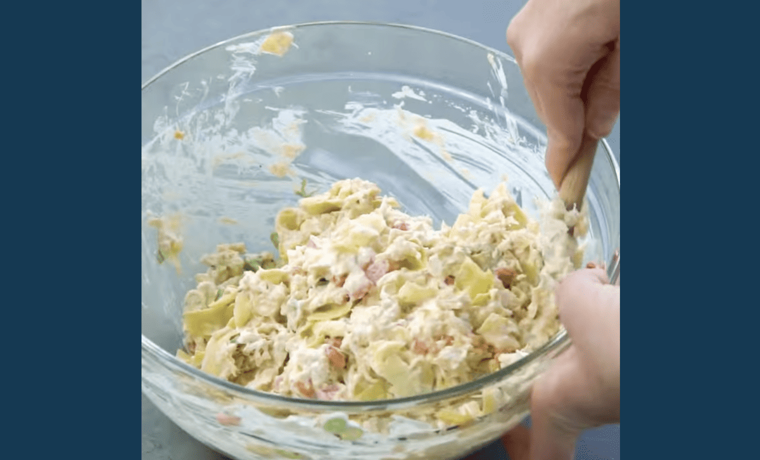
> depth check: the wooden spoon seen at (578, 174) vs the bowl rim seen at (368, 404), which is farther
wooden spoon
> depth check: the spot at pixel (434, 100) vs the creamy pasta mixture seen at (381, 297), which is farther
spot at pixel (434, 100)
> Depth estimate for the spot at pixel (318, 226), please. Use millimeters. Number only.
865
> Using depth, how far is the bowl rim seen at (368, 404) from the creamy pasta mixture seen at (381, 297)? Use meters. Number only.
0.105
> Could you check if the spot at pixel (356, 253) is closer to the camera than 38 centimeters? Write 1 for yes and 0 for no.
0
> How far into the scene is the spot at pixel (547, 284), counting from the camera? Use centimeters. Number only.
77.4
